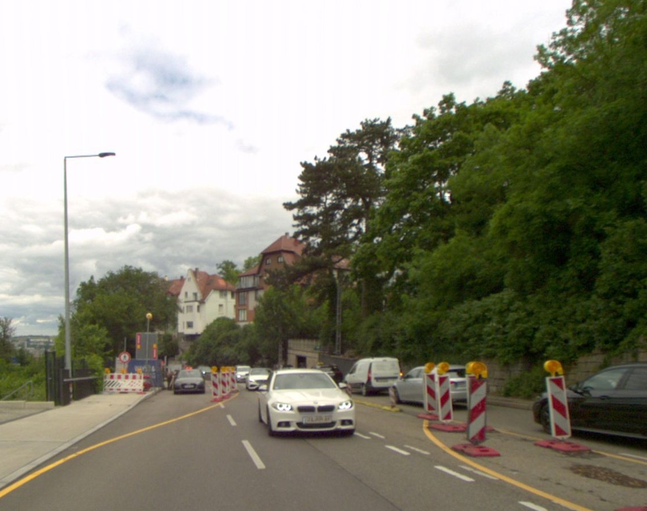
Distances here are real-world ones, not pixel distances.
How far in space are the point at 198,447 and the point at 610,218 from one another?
1406 cm

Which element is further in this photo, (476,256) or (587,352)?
(476,256)

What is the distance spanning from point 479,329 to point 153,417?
44.0 ft

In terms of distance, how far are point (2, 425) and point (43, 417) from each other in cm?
225

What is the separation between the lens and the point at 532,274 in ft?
65.4

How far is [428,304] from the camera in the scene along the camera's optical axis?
28617mm

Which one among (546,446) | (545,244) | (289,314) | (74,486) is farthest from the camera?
(289,314)

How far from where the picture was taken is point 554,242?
19.1 m

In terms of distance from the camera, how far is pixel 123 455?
29.2ft

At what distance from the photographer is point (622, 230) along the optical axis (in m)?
16.1

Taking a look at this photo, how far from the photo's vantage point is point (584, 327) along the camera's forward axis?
57.5 feet

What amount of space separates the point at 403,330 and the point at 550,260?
1156 cm

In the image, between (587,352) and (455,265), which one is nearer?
(587,352)

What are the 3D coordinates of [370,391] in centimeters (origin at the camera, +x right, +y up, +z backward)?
(201, -611, -2341)

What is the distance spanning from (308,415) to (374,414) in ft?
18.2

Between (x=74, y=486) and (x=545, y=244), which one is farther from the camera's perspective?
(x=545, y=244)

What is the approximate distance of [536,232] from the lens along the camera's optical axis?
63.3ft

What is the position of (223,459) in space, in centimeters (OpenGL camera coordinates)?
(-174, -350, -843)

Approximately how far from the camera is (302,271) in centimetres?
4036

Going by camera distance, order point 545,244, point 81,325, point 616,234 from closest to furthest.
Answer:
point 616,234, point 545,244, point 81,325

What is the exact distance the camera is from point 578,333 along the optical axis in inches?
704

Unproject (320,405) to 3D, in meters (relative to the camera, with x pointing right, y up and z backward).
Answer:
(-0.10, -3.41, -11.63)

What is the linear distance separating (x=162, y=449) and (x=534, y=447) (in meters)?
7.21
